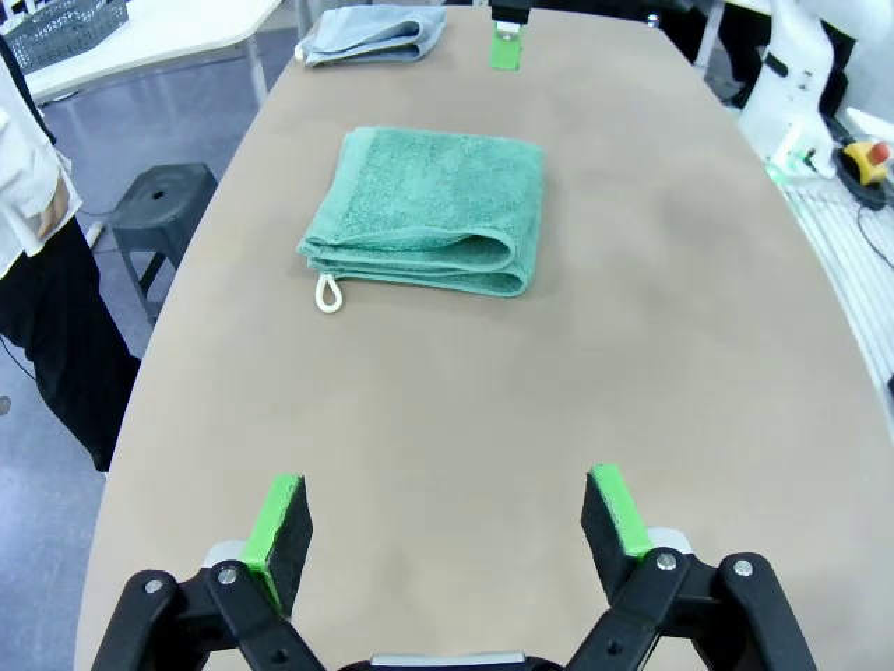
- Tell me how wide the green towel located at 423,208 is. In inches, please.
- Roughly 6.9 in.
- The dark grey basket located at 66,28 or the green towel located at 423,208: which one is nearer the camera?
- The green towel.
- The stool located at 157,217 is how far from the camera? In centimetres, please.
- Roughly 111.7 cm.
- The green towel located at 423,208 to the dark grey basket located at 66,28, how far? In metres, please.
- Roughly 1.104 m.
